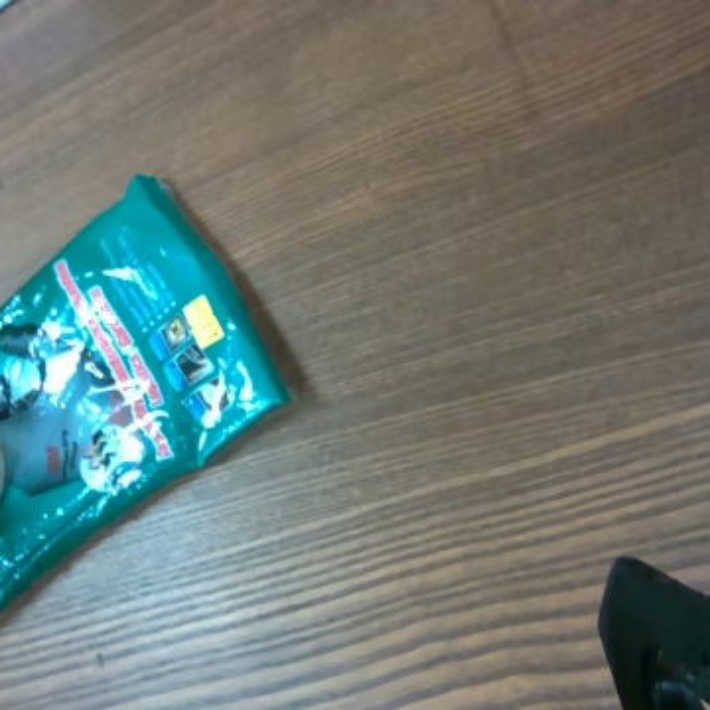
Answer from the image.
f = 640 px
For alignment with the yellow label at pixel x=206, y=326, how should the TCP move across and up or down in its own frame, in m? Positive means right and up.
-0.039, -0.032
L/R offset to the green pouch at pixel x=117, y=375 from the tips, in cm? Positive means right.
-8.0
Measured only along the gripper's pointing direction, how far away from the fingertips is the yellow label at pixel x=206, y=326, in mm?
183
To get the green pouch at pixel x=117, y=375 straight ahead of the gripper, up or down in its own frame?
down
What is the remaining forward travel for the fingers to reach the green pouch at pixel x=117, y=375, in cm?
18.6
